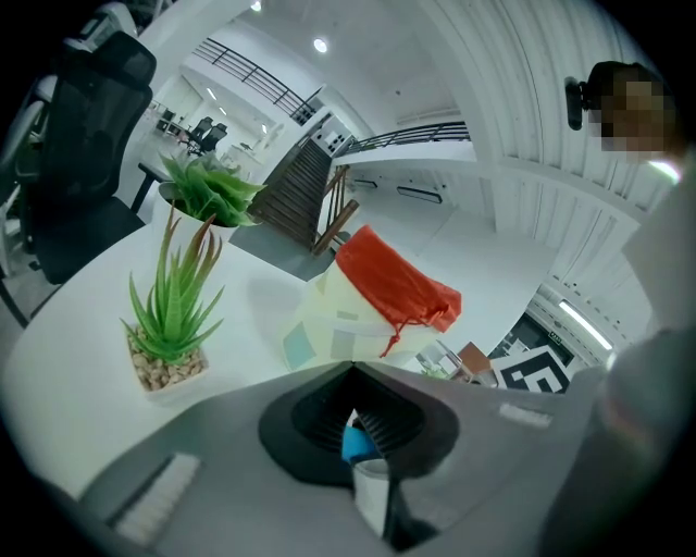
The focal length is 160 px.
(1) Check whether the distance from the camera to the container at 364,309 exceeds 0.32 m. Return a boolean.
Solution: False
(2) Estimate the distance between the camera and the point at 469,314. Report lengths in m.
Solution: 1.99 m.
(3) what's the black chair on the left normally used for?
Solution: sitting at a desk
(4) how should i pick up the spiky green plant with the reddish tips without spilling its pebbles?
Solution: hold the pot and keep it level
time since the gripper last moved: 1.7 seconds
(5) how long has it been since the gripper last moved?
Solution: 1.7 seconds
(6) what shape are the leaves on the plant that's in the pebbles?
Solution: long, thin and pointed
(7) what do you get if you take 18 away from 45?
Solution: 27
